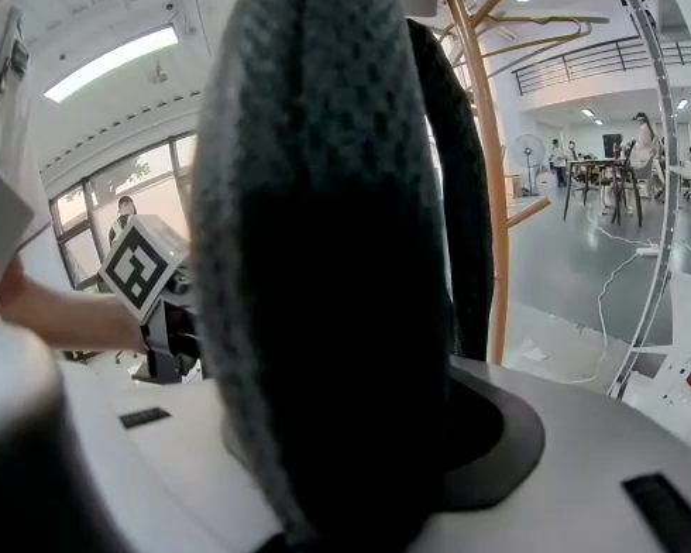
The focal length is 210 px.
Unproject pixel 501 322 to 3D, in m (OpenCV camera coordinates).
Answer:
(0.349, 0.116, 0.401)

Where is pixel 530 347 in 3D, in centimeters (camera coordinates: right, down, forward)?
(101.5, 44.3, 89.9)

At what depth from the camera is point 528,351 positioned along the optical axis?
3.010 feet

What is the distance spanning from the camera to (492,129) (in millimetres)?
251

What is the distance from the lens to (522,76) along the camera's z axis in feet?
8.697

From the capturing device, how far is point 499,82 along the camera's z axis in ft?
10.152

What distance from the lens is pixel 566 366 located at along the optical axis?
0.690 metres

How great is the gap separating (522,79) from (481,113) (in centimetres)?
646.9

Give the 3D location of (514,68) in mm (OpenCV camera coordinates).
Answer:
(3949, -5134, 2650)

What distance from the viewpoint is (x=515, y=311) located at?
967mm

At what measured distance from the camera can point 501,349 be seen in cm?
43.2

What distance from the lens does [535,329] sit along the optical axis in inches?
33.78

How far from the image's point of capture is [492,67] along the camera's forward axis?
2948 mm

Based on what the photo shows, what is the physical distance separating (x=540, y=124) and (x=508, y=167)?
1310 millimetres
